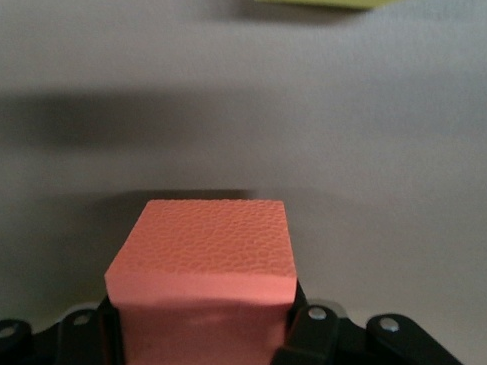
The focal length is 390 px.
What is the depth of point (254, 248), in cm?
13.0
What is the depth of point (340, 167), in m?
0.20
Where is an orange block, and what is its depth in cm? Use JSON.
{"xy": [201, 276], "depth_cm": 11.6}
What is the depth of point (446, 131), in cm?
19.3
